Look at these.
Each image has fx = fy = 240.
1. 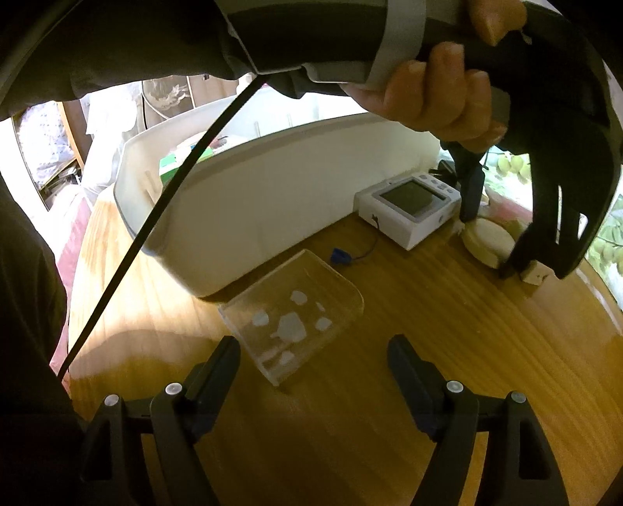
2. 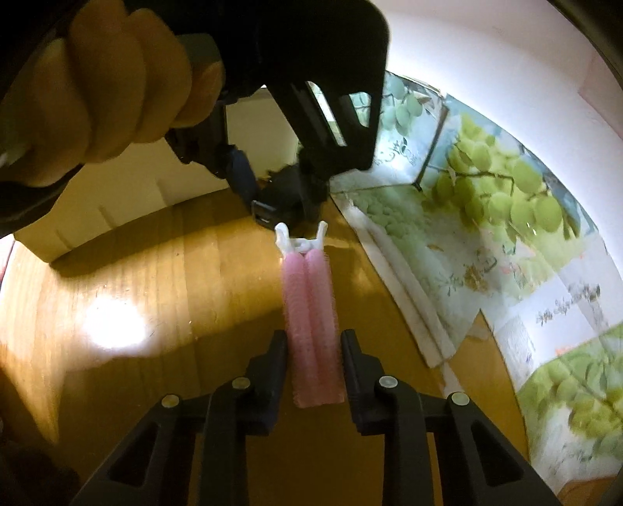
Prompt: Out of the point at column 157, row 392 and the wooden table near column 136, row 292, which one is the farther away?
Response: The wooden table near column 136, row 292

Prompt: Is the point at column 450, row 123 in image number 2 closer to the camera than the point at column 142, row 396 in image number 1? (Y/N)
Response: N

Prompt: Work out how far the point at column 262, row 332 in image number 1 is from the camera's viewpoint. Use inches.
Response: 5.2 in

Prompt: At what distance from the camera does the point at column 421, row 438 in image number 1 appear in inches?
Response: 3.5 in

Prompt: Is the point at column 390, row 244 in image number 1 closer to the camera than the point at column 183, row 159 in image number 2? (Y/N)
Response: N

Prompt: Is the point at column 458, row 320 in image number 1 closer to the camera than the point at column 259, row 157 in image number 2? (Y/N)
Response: Y

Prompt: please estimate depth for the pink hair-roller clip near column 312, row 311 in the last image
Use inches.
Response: 4.6 in

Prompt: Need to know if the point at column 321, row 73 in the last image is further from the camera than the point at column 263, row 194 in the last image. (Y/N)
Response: N

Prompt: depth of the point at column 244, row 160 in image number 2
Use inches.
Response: 5.3 in

